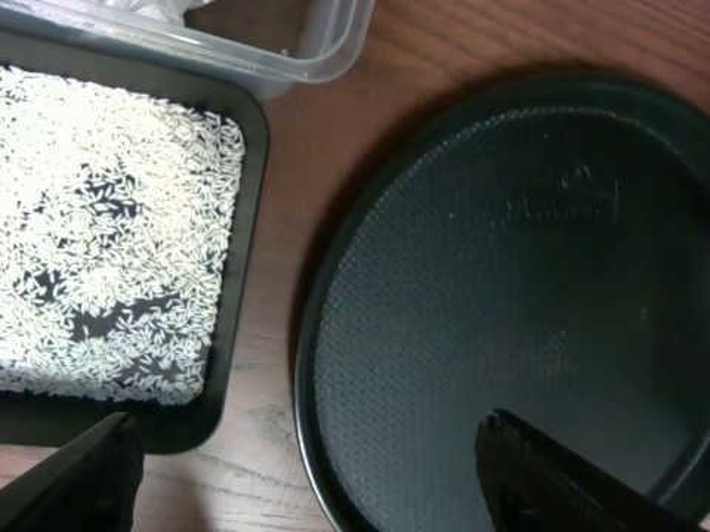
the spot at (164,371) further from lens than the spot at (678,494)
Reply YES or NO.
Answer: NO
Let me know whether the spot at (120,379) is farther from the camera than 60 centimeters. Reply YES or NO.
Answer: NO
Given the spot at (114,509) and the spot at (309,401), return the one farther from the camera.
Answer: spot at (309,401)
